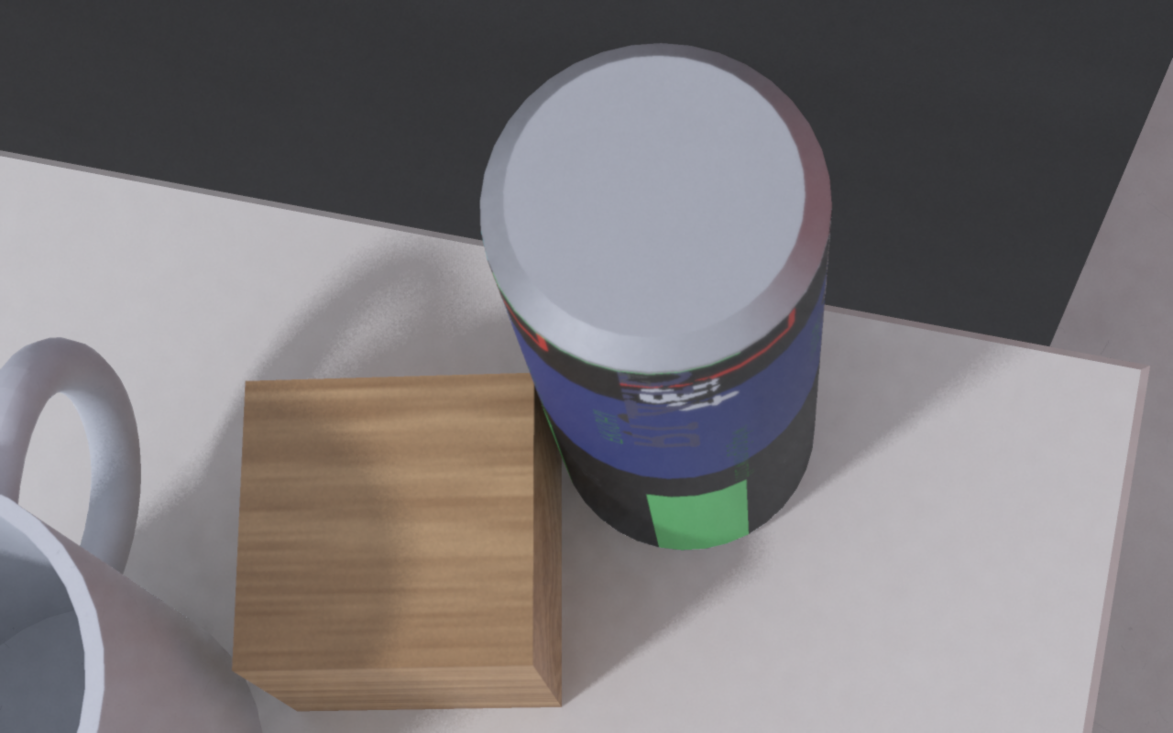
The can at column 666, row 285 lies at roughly 0.31 m from the camera.
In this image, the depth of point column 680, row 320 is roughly 0.30 m.
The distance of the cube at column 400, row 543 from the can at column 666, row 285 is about 0.10 m.
